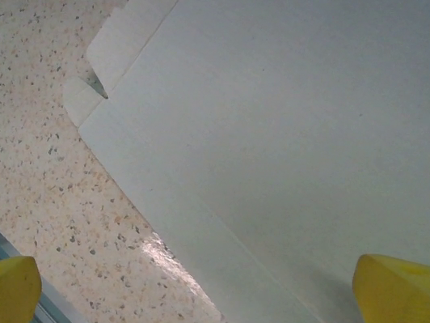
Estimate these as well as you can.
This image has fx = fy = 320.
Prompt: From the wrist camera view, is the paper box at 295,120 on the gripper's left side?
A. Yes B. No
Response: B

Prompt: Estimate how much forward motion is left before the fingertips come level with the paper box at 295,120.
A. 17.2 cm B. 29.0 cm C. 10.2 cm D. 6.0 cm
Response: D

Prompt: If I want the jaws centered on the paper box at 295,120 vertically in the wrist view, how far up or down do I go?
A. down 2.6 cm B. up 2.6 cm
Response: B

